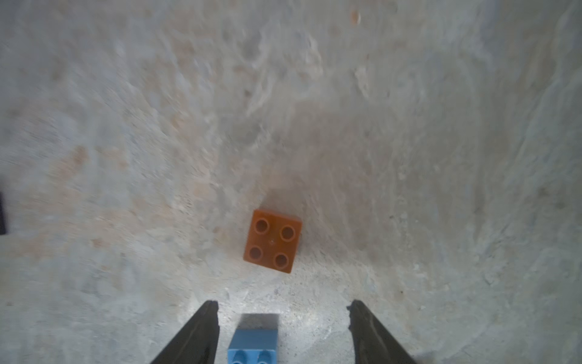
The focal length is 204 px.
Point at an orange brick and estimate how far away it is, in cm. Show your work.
Position in the image: (272, 240)
Endpoints: (248, 233), (297, 246)
Size in pixels = sqrt((297 - 248)^2 + (246 - 233)^2) = 51 px
True size: about 3.3 cm
Depth = focal length * true size / size in pixels = 204 * 3.3 / 51 = 13.2 cm
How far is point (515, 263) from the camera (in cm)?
13.9
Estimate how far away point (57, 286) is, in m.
0.162
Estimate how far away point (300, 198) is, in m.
0.149
